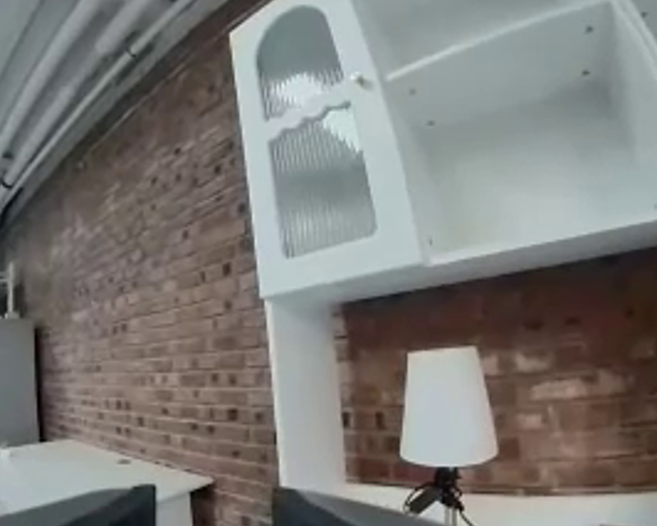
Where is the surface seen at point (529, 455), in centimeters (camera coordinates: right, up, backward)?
(43.6, -37.7, -71.6)

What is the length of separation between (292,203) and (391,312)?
37.8cm

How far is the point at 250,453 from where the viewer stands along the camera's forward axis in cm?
104.0

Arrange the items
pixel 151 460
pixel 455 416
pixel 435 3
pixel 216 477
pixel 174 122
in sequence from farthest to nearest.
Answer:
pixel 174 122 → pixel 151 460 → pixel 216 477 → pixel 435 3 → pixel 455 416

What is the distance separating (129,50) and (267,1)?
0.665 meters

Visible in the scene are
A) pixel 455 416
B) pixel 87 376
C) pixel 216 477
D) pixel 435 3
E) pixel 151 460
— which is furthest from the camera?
pixel 87 376

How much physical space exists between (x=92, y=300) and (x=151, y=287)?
1.762ft

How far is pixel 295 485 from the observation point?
25.31 inches

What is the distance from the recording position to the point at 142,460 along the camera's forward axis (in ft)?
4.171

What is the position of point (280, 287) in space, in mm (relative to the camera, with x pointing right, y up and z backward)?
(-85, -44, -670)

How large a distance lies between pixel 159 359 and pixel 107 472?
49.4cm

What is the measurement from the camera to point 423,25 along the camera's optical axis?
2.843 feet

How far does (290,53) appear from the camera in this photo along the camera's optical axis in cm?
73.4

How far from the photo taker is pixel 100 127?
70.62 inches

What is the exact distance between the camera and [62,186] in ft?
6.446

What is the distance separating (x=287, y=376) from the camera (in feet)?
2.265

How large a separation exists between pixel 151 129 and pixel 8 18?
1053 mm

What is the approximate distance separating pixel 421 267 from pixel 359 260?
9.4 centimetres

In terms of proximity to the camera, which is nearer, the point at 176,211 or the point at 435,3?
the point at 435,3

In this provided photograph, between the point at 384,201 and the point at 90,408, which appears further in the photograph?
the point at 90,408

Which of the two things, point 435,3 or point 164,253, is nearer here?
point 435,3

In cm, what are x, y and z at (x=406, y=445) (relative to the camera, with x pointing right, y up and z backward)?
(13.8, -29.2, -58.6)

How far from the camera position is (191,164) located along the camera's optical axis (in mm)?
1331
